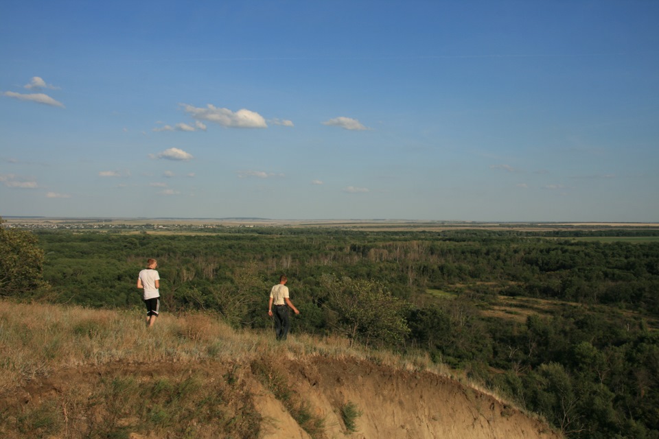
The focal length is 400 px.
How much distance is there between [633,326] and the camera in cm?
4441

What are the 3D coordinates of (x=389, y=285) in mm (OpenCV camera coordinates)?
(8394, 9161, 56156)

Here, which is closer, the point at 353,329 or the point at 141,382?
the point at 141,382

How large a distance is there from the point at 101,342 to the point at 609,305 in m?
69.7

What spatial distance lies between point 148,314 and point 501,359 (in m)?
35.4

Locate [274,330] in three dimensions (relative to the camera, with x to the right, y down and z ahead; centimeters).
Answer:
(-149, 300, 1087)

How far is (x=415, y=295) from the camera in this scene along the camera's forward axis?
60.4 metres

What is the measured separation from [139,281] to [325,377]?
4649mm

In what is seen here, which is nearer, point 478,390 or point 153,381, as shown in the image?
point 153,381

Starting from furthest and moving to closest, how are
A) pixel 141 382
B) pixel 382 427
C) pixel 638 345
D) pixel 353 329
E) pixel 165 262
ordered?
pixel 165 262 → pixel 638 345 → pixel 353 329 → pixel 382 427 → pixel 141 382

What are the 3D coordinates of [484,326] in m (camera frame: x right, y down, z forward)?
(16.90, 11.73, 43.88)

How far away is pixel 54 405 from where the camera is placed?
5.29 meters

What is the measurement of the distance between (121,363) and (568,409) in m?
19.0

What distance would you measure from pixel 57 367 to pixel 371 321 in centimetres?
2207

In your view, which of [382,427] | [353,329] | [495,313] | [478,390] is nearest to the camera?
[382,427]

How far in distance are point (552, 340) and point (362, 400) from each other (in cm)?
3599

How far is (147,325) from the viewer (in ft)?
29.8

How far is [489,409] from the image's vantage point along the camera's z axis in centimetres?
1027

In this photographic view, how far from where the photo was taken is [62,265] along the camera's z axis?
52.3 metres

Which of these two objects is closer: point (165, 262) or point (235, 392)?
point (235, 392)

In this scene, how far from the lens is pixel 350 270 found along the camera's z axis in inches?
2726

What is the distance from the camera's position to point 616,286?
62.2 m

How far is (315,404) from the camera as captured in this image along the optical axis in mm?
7809
